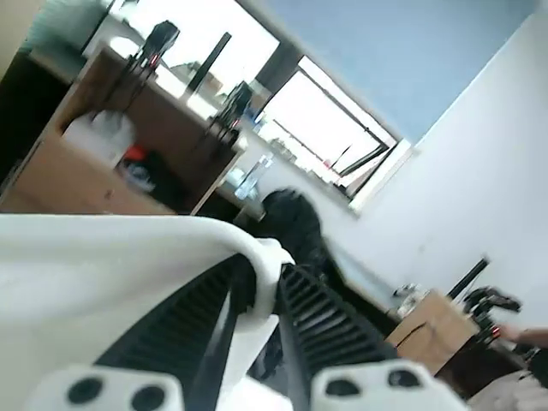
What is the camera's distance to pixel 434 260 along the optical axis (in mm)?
2742

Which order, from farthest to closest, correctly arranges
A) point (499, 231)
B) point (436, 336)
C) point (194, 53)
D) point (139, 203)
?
1. point (499, 231)
2. point (194, 53)
3. point (436, 336)
4. point (139, 203)

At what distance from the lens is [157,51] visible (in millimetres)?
1328

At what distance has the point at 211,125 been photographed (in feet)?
4.76

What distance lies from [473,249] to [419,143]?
88.1 centimetres

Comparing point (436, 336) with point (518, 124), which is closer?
point (436, 336)

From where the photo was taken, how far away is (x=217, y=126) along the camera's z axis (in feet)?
4.79

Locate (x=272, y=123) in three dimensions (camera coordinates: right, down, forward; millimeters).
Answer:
(-66, -515, 2418)

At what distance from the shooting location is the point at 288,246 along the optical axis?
1944 mm

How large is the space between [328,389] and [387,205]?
263.1 cm

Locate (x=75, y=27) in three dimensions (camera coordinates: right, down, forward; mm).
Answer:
(-965, -829, 1800)

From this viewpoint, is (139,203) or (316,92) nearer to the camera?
(139,203)

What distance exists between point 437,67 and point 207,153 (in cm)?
157.9

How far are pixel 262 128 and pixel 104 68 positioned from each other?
3.857 ft

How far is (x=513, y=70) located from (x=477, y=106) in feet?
0.96

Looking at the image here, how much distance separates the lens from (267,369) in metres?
2.00

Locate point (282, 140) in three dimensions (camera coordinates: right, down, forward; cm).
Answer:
(-0.7, -41.4, 245.4)

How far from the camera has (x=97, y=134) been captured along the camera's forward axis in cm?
136.6

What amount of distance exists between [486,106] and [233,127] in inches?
70.87

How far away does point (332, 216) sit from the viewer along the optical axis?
2.61 metres

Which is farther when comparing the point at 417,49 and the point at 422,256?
the point at 422,256

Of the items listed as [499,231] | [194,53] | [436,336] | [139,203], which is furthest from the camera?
[499,231]

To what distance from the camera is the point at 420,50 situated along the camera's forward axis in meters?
2.26
